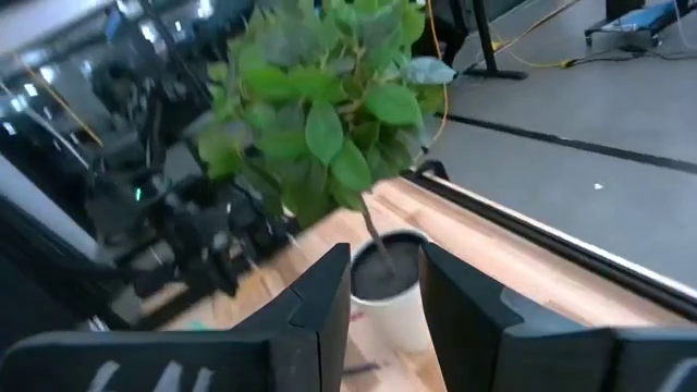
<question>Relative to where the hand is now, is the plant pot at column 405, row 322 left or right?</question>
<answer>Right, no doubt.</answer>
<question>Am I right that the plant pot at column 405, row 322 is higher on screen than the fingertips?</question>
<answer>No.</answer>
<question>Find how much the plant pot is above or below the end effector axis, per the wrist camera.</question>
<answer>A correction of 24.8 cm down.</answer>
